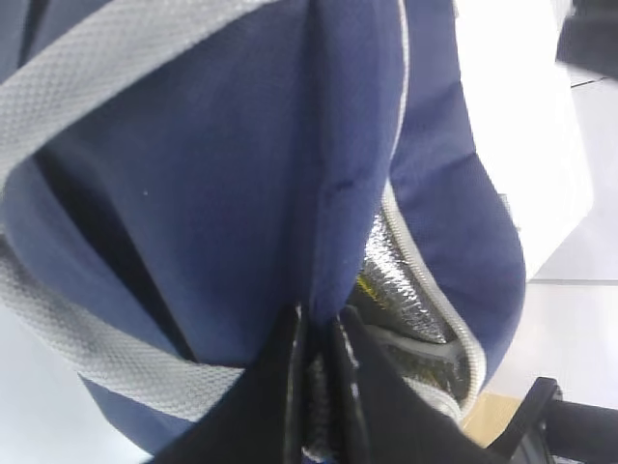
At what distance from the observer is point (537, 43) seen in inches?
27.08

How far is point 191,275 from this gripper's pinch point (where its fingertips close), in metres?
0.04

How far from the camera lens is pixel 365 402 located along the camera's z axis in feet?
0.25

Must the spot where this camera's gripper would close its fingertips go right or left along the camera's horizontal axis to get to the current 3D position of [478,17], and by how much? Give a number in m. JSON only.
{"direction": "right", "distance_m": 0.197}

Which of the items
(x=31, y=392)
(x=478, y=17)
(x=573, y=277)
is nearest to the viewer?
(x=31, y=392)

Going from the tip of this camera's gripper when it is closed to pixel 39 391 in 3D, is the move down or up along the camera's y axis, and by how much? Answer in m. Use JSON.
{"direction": "down", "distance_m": 0.051}

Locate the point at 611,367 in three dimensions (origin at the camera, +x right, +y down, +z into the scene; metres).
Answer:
(0.639, 0.319, 1.011)

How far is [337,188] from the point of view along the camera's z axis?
4.41 inches

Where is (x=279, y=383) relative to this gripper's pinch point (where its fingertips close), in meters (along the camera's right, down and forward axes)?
(-0.007, -0.003, -0.039)

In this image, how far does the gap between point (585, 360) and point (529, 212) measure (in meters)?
0.61

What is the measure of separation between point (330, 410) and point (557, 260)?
3.498 feet

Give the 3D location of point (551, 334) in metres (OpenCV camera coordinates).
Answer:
(0.544, 0.265, 1.074)

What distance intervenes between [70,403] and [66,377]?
0.043 ft

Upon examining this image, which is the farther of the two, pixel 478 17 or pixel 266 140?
pixel 478 17

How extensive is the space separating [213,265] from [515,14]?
66.1 cm

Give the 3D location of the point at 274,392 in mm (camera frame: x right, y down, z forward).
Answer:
(-6, 29, 79)

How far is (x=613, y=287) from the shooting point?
0.96 metres

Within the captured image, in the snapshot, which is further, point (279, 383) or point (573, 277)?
point (573, 277)

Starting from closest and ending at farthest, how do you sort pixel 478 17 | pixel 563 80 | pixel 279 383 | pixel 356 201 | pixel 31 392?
pixel 279 383, pixel 356 201, pixel 31 392, pixel 478 17, pixel 563 80

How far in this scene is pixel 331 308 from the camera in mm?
108

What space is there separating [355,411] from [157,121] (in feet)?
0.26

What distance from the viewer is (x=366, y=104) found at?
0.11 m

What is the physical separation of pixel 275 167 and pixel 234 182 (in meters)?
0.01

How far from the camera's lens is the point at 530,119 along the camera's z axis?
0.65m

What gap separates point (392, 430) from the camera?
68 mm

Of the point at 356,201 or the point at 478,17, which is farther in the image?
the point at 478,17

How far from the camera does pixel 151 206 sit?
0.12 m
